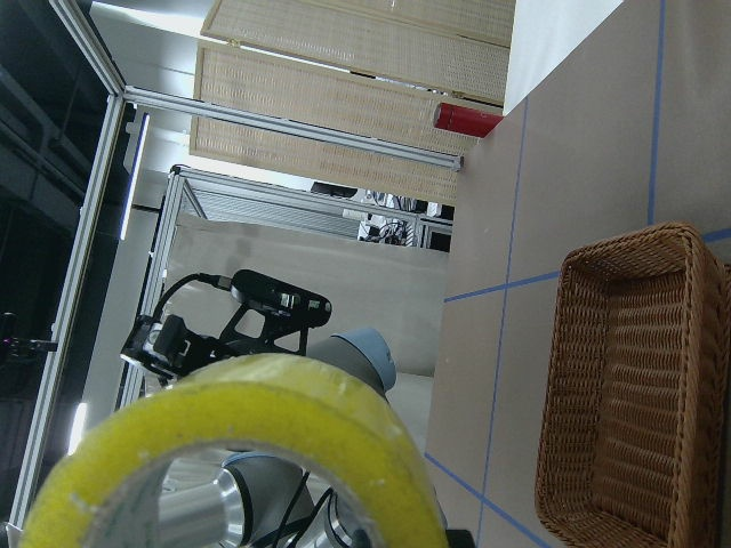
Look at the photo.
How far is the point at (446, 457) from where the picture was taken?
119 cm
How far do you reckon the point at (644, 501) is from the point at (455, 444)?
61 cm
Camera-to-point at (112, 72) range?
121 cm
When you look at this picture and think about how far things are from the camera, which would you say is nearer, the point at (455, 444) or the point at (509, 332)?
The point at (509, 332)
